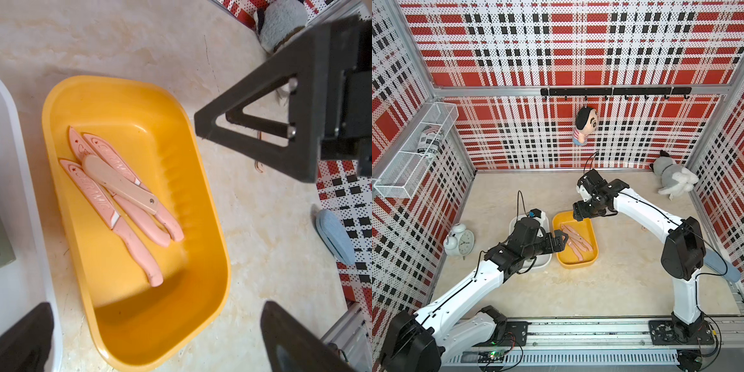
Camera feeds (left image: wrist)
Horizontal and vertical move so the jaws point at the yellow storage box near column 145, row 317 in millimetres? Left 11 millimetres, then down 138 millimetres
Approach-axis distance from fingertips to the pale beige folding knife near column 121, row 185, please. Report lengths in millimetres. 163 millimetres
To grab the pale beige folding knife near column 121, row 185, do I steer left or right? Left
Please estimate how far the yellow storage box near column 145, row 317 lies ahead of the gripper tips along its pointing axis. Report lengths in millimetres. 92 millimetres
